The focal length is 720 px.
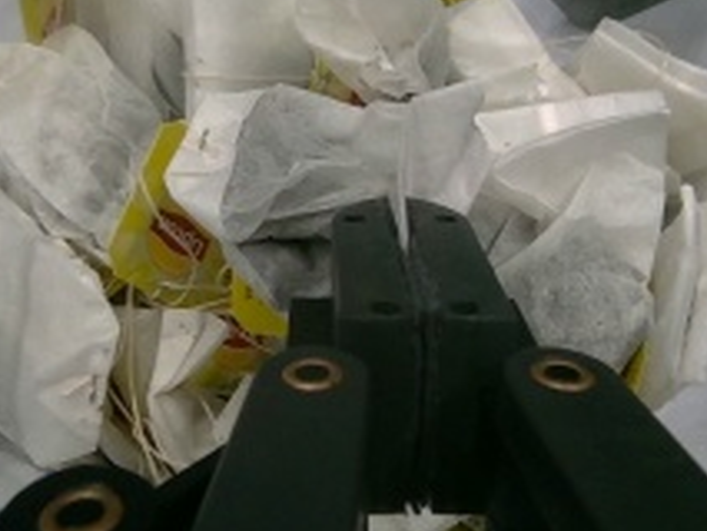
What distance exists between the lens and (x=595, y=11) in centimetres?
21.8

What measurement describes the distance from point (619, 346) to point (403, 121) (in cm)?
6.0

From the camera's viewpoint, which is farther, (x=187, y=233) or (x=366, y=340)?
(x=187, y=233)

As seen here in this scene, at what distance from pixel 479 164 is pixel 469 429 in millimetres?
55

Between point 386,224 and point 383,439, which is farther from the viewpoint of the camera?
point 386,224

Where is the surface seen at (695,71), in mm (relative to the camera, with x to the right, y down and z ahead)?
(69, -39, 146)

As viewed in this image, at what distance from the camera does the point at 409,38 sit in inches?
5.25

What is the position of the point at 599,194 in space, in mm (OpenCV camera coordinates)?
(45, -13, 134)

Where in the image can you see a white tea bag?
[313, 154]

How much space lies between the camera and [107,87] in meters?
0.143

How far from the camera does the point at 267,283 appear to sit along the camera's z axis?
113 millimetres

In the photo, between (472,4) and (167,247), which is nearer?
(167,247)

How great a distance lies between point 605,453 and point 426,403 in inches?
0.91

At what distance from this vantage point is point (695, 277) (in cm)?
13.6

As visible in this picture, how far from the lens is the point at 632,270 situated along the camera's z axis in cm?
13.8

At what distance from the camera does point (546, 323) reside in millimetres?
136

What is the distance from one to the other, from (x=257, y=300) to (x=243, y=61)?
54mm

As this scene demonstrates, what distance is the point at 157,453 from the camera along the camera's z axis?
0.417ft
